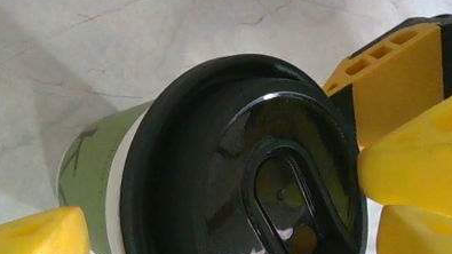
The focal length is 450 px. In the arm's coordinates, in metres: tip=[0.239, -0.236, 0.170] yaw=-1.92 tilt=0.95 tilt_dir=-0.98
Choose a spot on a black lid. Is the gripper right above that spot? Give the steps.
Black lid: pixel (243, 213)
Going straight down, the gripper lands at: (120, 217)
Gap right in the picture ≈ 0.032 m
Gap up in the picture ≈ 0.001 m
Picture right, in the arm's axes = (cos(yaw), sin(yaw)) = (cos(-1.92), sin(-1.92)) = (-0.342, -0.940)
Picture up, in the arm's axes = (-sin(yaw), cos(yaw)) = (0.940, -0.342)
Move = gap right * picture right + gap up * picture up = 0.032 * (-0.342, -0.940) + 0.001 * (0.940, -0.342) = (-0.010, -0.030) m
Goal = tip + move = (0.239, -0.236) + (-0.010, -0.030) = (0.229, -0.266) m
Length of the move = sqrt((-0.010)^2 + (-0.030)^2) = 0.032 m
Lined up (within 0.02 m)? 0.032 >= 0.02, so no
